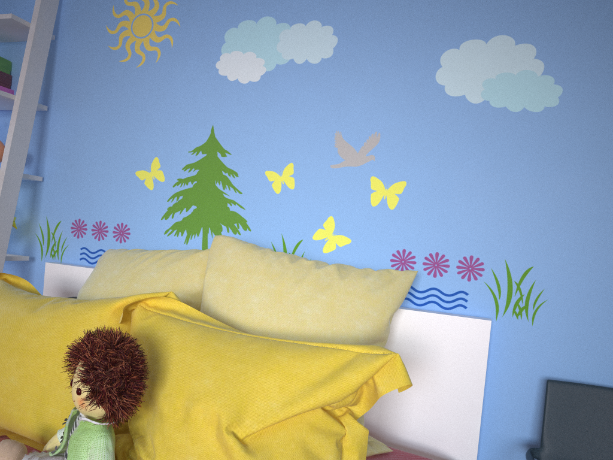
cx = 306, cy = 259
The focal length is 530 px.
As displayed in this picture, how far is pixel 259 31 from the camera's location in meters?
1.74

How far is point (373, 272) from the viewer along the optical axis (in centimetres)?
143

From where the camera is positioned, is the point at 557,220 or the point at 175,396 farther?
the point at 557,220

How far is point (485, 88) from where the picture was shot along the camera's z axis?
4.95ft

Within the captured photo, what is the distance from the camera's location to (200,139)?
182cm

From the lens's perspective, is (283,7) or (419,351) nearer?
(419,351)

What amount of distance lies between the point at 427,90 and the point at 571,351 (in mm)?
840

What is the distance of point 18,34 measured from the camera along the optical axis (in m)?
2.00

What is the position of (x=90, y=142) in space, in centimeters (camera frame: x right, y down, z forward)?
(-80, -43, 197)

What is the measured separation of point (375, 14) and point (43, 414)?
1.41 metres

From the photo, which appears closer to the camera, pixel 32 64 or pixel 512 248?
pixel 512 248

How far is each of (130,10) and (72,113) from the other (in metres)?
0.44

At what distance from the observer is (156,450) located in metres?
1.00

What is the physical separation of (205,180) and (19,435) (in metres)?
0.95

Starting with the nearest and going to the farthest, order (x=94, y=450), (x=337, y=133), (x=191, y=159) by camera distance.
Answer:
(x=94, y=450), (x=337, y=133), (x=191, y=159)

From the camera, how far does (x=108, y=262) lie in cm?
166

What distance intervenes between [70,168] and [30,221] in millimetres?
276

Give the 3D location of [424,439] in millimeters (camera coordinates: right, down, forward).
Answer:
(331, 505, 1486)

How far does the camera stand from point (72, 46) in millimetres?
1995

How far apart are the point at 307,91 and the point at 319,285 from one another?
2.23 feet

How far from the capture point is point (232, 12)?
1774 millimetres

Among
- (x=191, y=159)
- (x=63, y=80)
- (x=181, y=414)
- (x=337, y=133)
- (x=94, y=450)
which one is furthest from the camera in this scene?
(x=63, y=80)

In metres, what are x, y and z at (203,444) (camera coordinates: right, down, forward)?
(-0.19, 0.34, 0.97)
